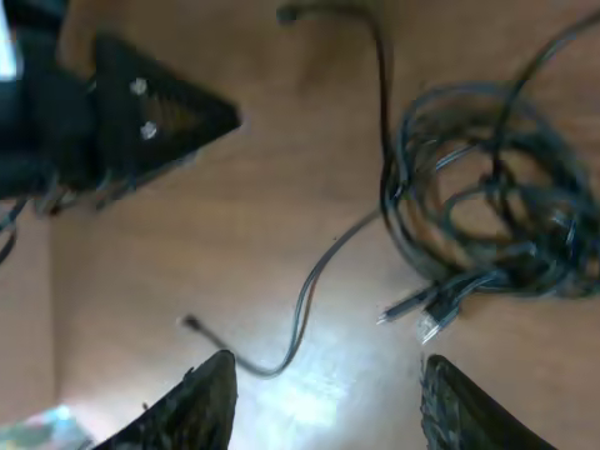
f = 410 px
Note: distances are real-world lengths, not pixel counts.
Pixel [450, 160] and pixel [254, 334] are 22.3 cm apart.
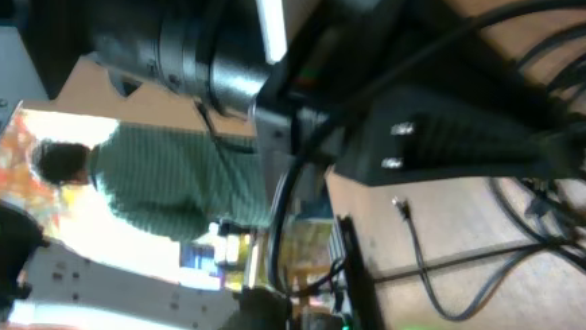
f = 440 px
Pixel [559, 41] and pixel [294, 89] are 19.4 cm apart.
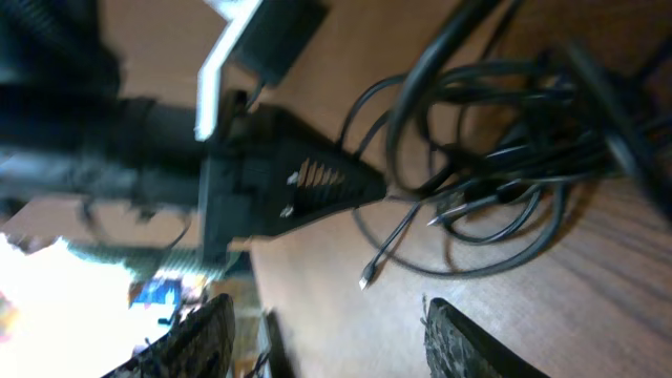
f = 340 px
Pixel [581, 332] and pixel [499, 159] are 7.6 cm apart.
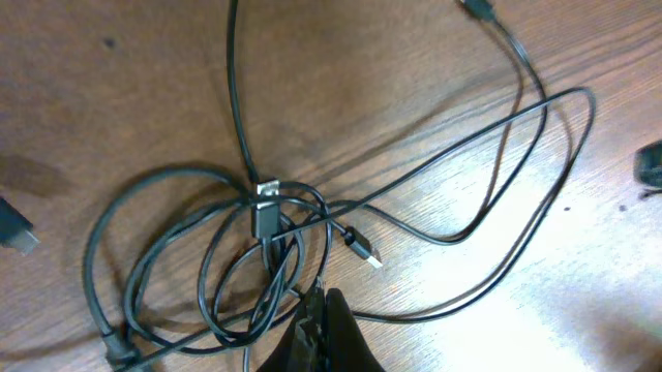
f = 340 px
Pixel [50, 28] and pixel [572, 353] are 41.8 cm apart.
